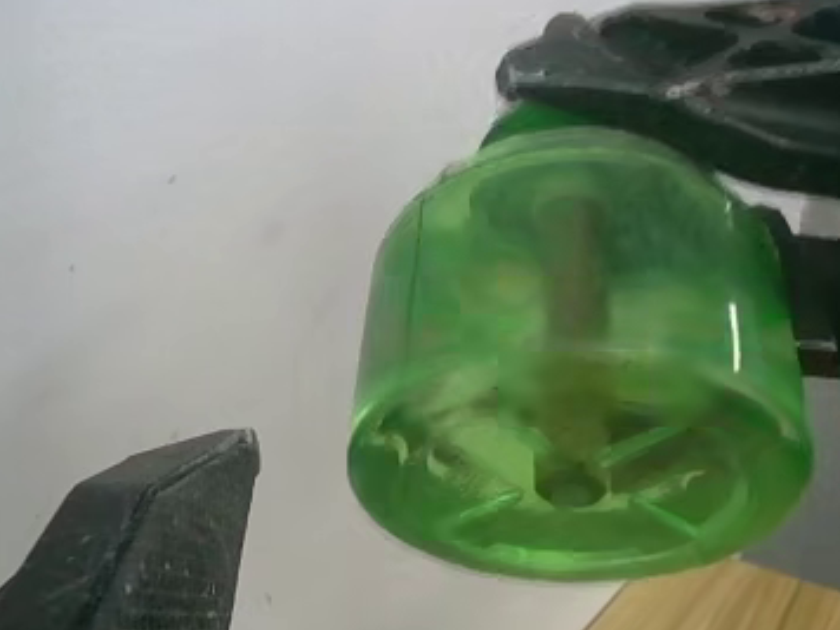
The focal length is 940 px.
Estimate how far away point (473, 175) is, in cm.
10.2
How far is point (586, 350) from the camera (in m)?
0.091
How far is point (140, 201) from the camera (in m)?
0.193
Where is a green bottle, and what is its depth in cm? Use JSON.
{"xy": [609, 371], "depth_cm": 9.2}
